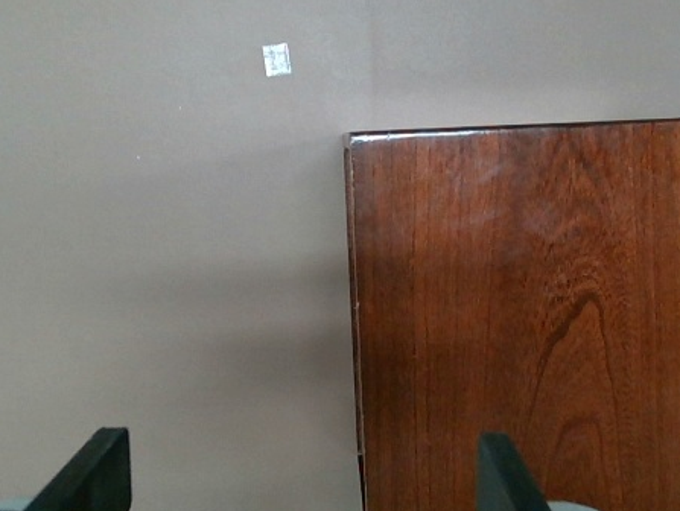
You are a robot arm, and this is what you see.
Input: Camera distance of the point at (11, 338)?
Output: Approx. 23.9 inches
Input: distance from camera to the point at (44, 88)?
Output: Approx. 22.0 inches
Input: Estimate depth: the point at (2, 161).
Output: Approx. 22.5 inches
